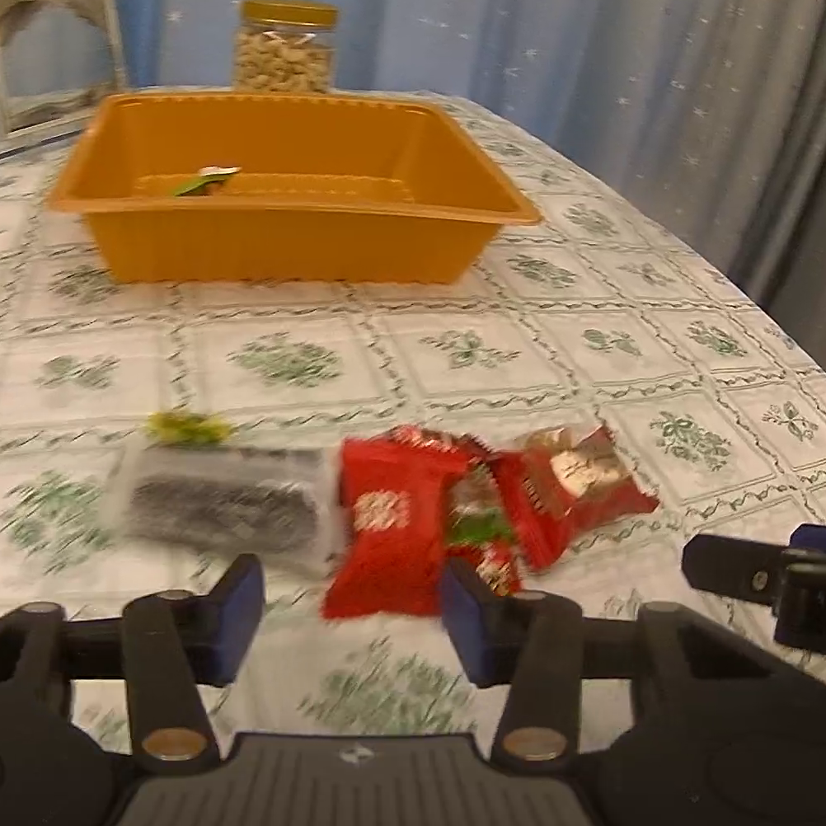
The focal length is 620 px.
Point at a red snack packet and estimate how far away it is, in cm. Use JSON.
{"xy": [396, 482], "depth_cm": 20.9}
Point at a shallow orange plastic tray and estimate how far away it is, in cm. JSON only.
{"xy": [410, 162], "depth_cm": 46.9}
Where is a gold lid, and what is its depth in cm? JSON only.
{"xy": [268, 10], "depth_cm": 46.1}
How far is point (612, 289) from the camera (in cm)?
40.8
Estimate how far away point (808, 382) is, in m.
0.36
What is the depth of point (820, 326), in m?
1.05
